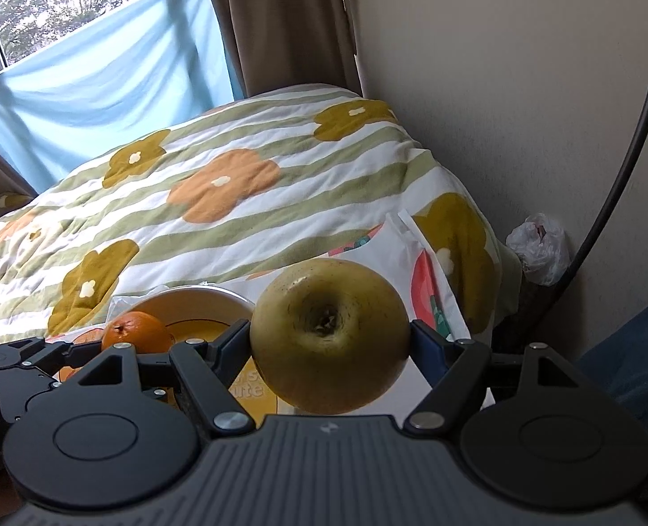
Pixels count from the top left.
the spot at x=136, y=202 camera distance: 785 mm.
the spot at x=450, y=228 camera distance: 530 mm.
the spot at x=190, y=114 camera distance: 1326 mm.
